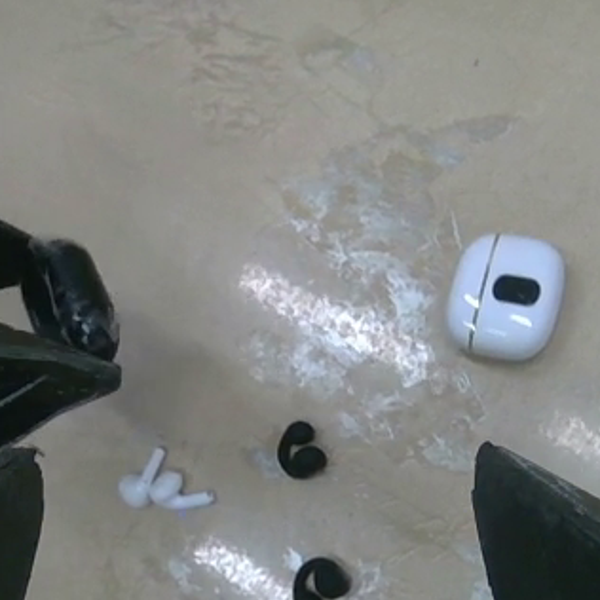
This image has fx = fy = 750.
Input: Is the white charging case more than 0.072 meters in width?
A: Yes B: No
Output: B: No
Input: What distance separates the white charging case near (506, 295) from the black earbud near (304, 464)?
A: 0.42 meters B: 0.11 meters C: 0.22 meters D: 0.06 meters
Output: B: 0.11 meters
